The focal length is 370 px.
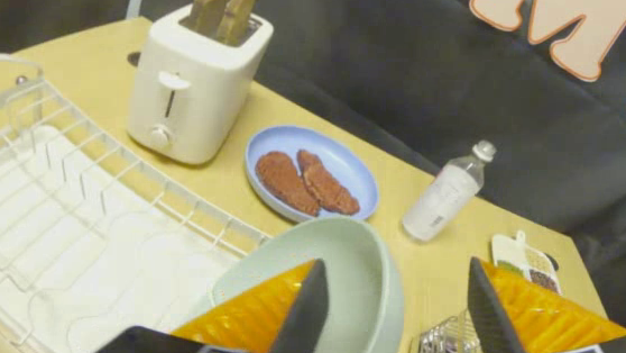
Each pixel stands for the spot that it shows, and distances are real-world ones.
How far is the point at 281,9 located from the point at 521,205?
78.9 cm

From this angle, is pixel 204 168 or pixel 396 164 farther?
pixel 396 164

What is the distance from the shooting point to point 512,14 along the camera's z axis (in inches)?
23.32

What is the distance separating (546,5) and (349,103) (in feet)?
1.662

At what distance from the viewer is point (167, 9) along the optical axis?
2.700 ft

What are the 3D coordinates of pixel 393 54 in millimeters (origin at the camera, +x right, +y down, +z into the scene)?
(162, -293, 721)

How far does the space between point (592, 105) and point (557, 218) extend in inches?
14.11

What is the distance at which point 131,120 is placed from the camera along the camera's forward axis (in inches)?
17.74

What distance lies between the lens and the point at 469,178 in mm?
461

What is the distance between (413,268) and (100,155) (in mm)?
454

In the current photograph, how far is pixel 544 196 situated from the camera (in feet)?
2.552

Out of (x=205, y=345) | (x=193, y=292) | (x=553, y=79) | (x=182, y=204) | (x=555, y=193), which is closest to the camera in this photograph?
(x=205, y=345)

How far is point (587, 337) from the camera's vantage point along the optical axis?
0.074 m

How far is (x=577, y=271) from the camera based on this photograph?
2.052 feet

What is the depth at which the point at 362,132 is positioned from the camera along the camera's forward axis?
2.776 feet

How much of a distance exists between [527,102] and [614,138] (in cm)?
25.7

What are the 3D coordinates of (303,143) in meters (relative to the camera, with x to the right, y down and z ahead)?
(-0.017, -0.061, 0.606)

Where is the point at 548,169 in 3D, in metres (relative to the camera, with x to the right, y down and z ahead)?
(0.547, -0.003, 0.741)

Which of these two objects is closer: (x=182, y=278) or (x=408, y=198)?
(x=182, y=278)

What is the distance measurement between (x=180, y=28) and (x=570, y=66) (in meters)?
0.745

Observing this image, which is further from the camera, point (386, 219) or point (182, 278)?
point (386, 219)

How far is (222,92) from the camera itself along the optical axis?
1.376 feet

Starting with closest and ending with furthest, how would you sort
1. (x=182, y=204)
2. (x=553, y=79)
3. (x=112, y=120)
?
1. (x=182, y=204)
2. (x=112, y=120)
3. (x=553, y=79)
